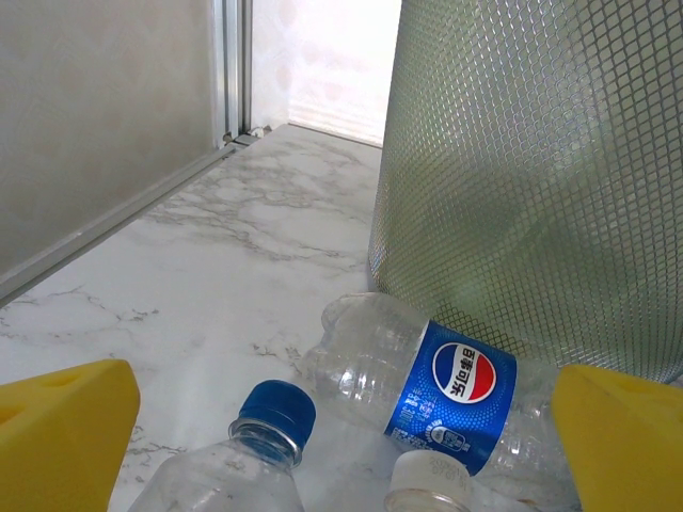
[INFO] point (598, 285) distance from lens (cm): 16.4
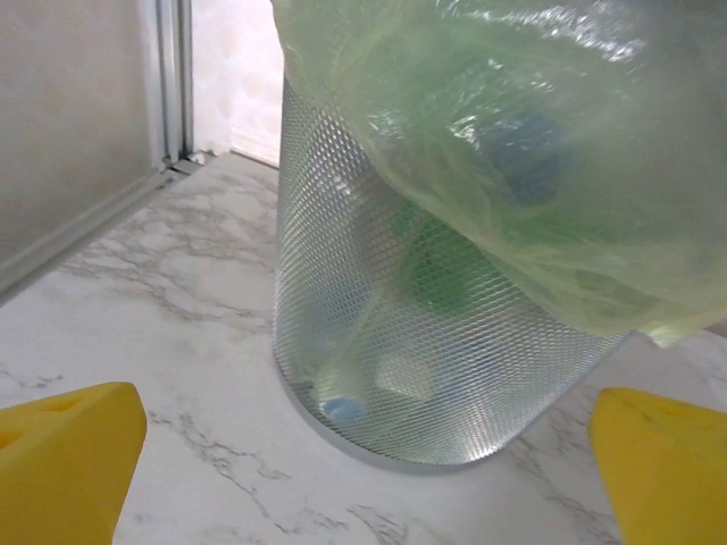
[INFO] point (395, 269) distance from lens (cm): 17.8
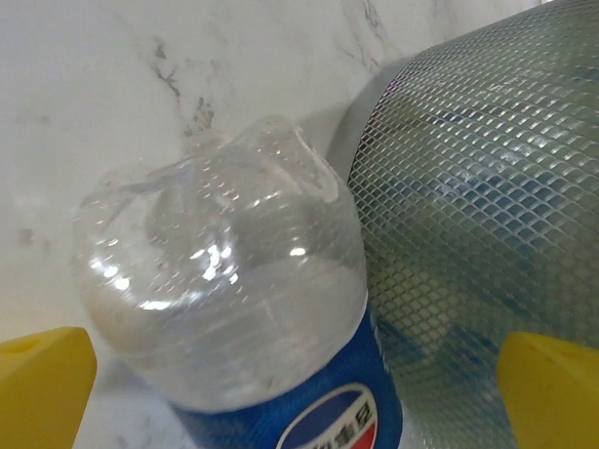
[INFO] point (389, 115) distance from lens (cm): 15.3
